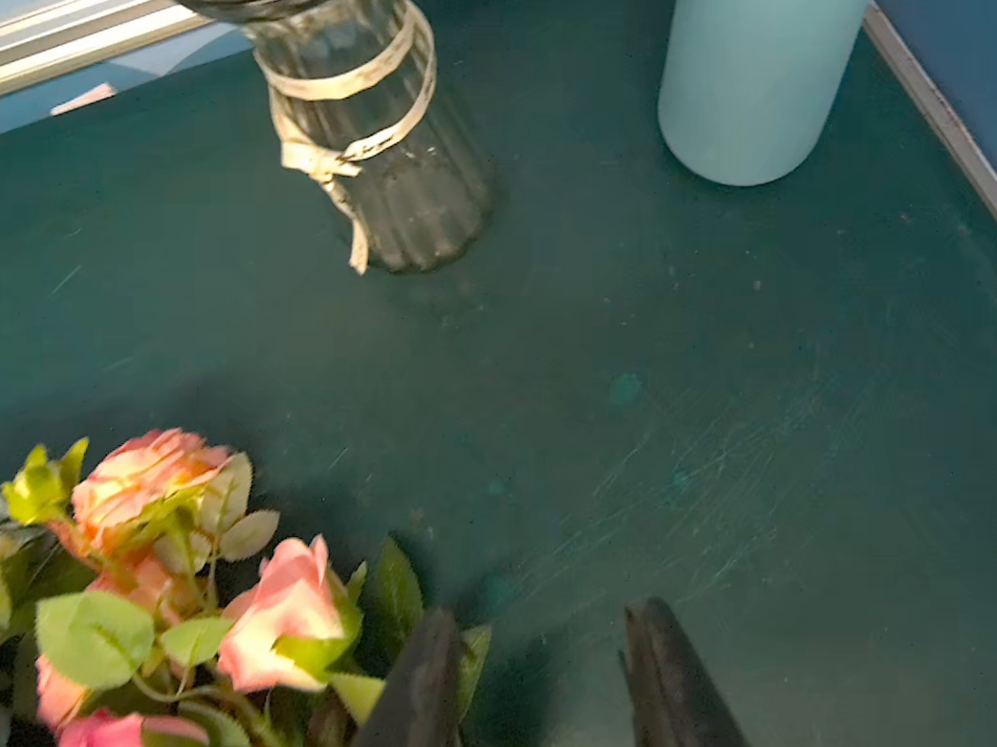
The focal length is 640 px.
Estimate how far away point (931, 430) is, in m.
0.342
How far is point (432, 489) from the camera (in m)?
0.357
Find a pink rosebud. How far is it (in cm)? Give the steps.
Pixel: (286, 608)
Endpoints: (226, 616), (337, 612)
Apparent span = sqrt((337 - 226)^2 + (616 - 612)^2) = 111 px
Actual span: about 5.1 cm
Depth = focal length * actual span / apparent span = 640 * 5.1 / 111 = 29.4 cm
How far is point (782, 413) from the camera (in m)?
0.353
